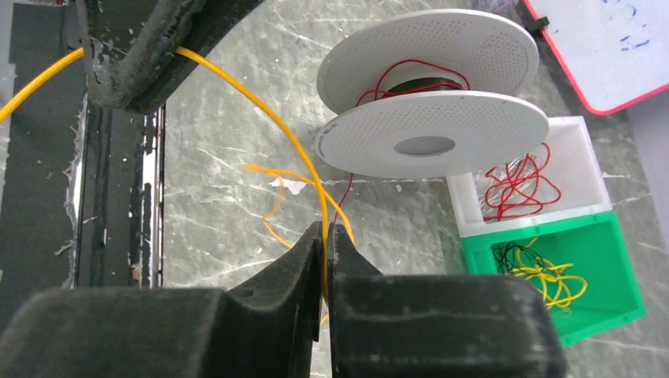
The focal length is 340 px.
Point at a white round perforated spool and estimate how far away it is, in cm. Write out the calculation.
Position in the image: (470, 41)
Edge pixels: (320, 68), (535, 45)
Apparent size = √((535 - 320)² + (68 - 45)²) = 216 px
True size ≈ 17.4 cm
Distance from the camera = focal length × true size / apparent size = 340 × 17.4 / 216 = 27.4 cm
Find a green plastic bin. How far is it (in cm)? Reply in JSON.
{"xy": [579, 240], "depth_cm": 42.7}
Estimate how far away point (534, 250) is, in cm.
44.1
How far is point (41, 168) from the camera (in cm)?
30.3
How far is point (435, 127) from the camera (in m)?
0.26
